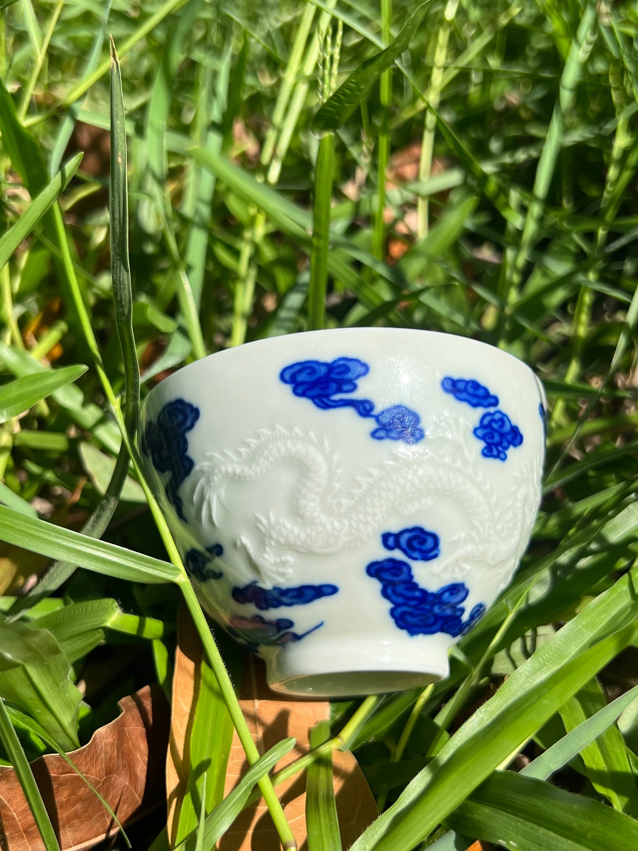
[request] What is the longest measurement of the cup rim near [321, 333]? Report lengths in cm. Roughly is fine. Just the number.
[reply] 7
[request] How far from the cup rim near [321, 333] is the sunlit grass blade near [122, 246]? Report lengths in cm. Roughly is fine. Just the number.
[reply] 4
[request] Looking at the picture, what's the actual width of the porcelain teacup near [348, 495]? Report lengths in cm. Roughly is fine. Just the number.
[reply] 7
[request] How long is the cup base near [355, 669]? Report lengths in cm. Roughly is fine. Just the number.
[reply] 4
